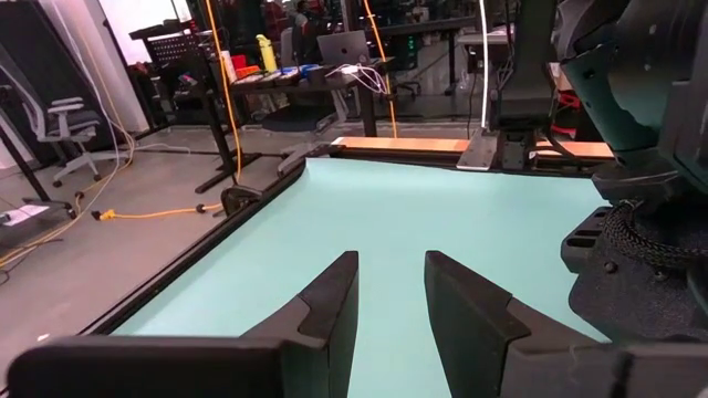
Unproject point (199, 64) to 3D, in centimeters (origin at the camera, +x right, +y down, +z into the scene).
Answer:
(-100.7, -88.3, 227.5)

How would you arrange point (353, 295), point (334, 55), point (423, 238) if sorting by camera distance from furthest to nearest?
point (334, 55) → point (423, 238) → point (353, 295)

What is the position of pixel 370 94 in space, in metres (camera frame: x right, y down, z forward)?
(0.084, -0.695, 2.301)

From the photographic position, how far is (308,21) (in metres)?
2.927

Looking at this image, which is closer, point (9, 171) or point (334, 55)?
point (334, 55)

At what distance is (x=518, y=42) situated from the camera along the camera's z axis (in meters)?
0.439

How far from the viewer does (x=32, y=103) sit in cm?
334.6

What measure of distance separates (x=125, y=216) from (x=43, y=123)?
152.0cm

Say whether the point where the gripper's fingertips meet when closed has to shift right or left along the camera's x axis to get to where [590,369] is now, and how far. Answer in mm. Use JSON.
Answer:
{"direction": "right", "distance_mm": 17}

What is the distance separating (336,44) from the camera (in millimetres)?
2418

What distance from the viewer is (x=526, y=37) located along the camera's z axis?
1.416ft

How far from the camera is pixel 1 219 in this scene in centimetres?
281.9

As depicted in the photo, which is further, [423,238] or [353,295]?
[423,238]

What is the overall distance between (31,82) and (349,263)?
4.692 metres

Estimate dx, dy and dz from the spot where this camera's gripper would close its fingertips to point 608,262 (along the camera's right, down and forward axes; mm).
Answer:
(112, 10, 62)

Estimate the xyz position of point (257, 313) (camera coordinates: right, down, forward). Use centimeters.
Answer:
(-10.9, 12.1, 38.9)

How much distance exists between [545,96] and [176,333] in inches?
20.78

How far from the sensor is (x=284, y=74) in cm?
233.3

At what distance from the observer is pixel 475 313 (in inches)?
2.75

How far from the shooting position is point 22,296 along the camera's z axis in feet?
6.910

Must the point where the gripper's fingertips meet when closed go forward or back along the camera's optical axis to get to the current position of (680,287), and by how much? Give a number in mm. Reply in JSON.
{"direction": "forward", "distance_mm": 30}

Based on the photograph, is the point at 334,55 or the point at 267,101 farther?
the point at 267,101

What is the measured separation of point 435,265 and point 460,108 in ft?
13.017

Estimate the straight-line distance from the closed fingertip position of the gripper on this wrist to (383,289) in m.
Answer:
0.295

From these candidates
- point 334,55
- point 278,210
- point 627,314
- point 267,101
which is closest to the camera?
point 627,314

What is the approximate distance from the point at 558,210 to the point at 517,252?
0.357 feet

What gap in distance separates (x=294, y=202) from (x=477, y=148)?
1.091 ft
